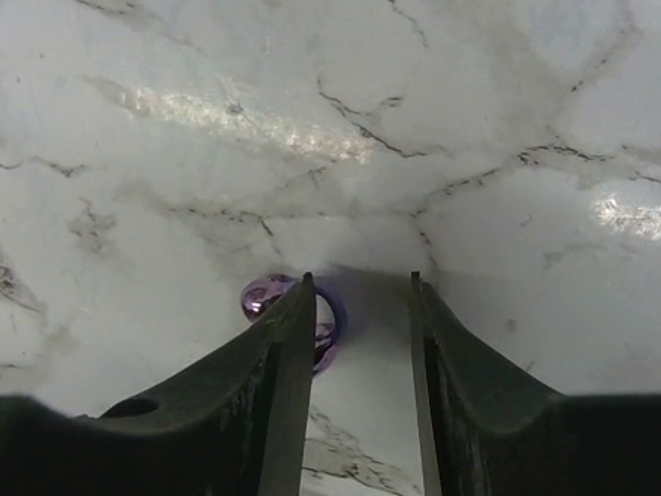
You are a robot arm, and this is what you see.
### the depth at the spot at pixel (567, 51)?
0.118 meters

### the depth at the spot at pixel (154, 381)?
0.192 meters

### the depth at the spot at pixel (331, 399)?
0.175 meters

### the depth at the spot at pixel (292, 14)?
0.132 meters

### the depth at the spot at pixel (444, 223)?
0.142 meters

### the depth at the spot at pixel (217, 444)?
0.069 meters

